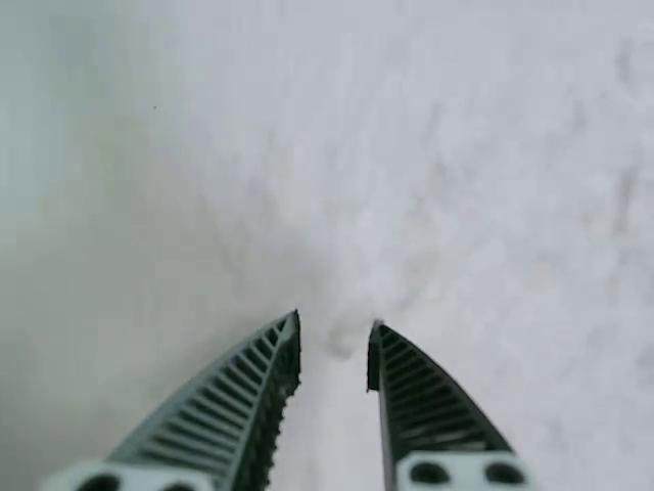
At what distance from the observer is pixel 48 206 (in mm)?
148

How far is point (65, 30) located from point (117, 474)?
13.3 centimetres

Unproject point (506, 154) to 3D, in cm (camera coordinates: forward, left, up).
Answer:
(13.9, -5.6, 2.5)

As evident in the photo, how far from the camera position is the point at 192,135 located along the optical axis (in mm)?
145

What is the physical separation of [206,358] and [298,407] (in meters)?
0.032

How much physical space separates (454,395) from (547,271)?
61 millimetres

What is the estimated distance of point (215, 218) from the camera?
144 mm

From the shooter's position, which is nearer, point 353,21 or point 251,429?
point 251,429

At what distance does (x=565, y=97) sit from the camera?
13.7cm

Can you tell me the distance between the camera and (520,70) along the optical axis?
138mm

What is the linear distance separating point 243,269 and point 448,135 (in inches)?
2.92

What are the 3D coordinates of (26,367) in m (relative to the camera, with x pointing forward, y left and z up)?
(0.150, 0.094, -0.041)

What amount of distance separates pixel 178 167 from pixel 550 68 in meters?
0.116

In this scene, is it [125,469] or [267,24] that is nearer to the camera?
[125,469]

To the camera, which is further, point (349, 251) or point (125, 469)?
point (349, 251)

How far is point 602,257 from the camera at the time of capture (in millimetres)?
137

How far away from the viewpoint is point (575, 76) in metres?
0.137

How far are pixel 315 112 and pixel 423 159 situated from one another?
0.118 feet

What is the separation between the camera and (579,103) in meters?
0.137

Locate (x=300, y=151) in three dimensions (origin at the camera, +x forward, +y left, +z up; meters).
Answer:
(0.142, 0.005, 0.027)

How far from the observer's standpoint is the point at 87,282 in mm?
147
